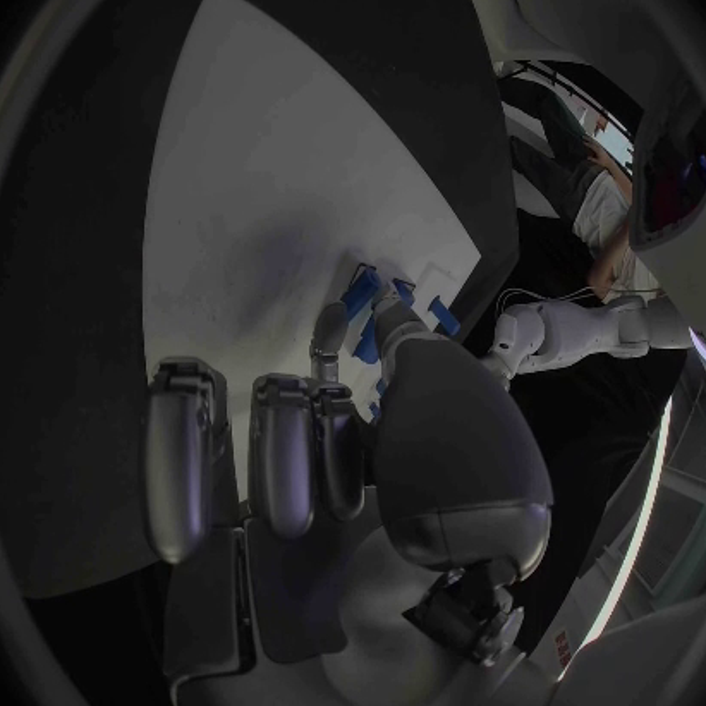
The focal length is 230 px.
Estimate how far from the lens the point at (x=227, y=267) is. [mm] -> 99
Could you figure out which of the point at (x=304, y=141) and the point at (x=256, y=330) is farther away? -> point at (x=256, y=330)
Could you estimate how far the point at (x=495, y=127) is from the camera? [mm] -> 157
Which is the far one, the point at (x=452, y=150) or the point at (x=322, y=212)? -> point at (x=452, y=150)
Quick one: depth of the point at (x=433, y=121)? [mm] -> 119
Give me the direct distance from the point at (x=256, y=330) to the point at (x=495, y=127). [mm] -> 258
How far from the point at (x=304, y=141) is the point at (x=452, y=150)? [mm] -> 128
